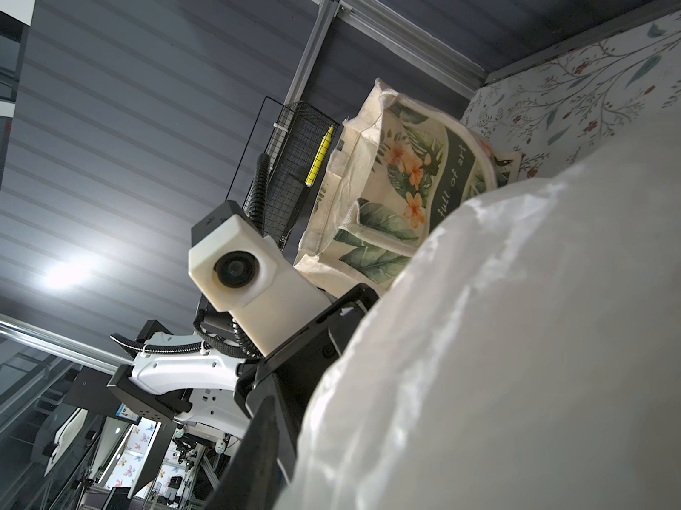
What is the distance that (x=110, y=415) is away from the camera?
2.737ft

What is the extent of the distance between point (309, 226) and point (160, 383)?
0.309m

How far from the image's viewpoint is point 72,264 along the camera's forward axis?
66.1 cm

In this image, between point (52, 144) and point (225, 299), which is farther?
point (52, 144)

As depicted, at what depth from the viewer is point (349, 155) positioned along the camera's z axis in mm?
518

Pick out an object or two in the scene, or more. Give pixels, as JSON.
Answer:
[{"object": "bag", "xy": [531, 330]}]

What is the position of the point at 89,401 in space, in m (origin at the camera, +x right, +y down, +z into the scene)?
(-0.785, 0.431, 0.808)

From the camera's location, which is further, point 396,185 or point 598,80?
point 598,80

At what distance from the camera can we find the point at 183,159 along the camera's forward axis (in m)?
0.646

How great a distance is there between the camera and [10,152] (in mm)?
570

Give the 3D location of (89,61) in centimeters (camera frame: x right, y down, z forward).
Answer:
(-55.5, -40.2, 55.7)

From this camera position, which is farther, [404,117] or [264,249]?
[404,117]

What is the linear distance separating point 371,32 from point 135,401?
0.793 metres

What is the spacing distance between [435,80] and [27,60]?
3.029ft

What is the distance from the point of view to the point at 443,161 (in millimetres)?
385

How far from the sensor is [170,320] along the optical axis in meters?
0.748

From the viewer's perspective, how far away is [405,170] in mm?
341

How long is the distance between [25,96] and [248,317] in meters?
0.848
